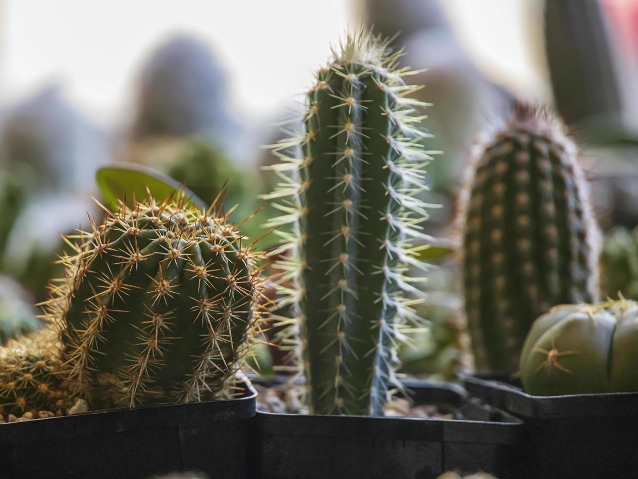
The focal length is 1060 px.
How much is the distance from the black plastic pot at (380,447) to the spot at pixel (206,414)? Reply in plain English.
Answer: Straight-line distance, the black plastic pot at (380,447) to the spot at pixel (206,414): 4.4 centimeters.
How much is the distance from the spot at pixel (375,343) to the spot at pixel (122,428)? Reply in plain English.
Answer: Straight-line distance, the spot at pixel (375,343) to the spot at pixel (122,428): 7.0 centimeters.
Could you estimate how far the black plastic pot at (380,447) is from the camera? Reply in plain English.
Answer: Measured from the camera, the black plastic pot at (380,447) is 25.7 centimeters away.
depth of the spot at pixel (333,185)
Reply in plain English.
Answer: The spot at pixel (333,185) lies at roughly 26.9 centimeters from the camera.
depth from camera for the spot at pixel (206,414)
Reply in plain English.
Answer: The camera is separated from the spot at pixel (206,414) by 24.8 centimeters.
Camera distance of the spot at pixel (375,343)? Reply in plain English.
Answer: The spot at pixel (375,343) appears at a camera distance of 27.3 centimeters.
